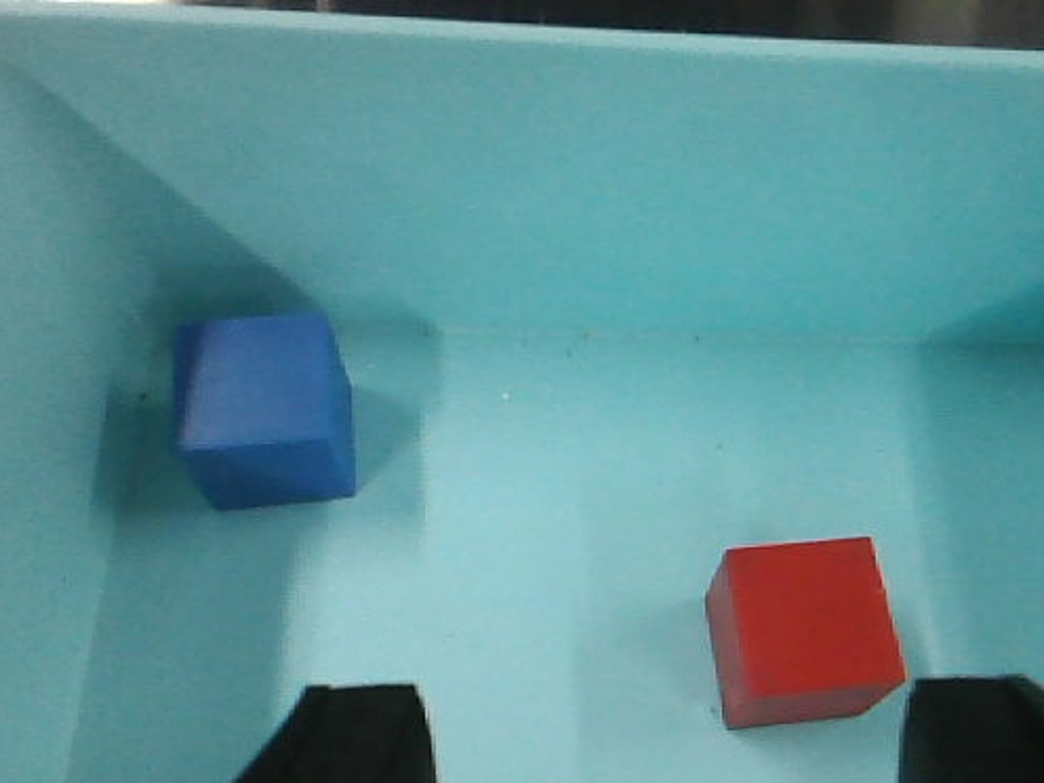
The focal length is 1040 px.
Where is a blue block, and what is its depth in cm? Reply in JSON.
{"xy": [262, 384], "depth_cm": 24.8}
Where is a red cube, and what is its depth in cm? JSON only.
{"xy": [800, 611], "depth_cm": 23.6}
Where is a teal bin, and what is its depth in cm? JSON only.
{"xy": [674, 299], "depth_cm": 29.3}
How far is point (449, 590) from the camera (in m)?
0.268
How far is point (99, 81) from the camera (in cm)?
22.1
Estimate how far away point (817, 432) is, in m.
0.299
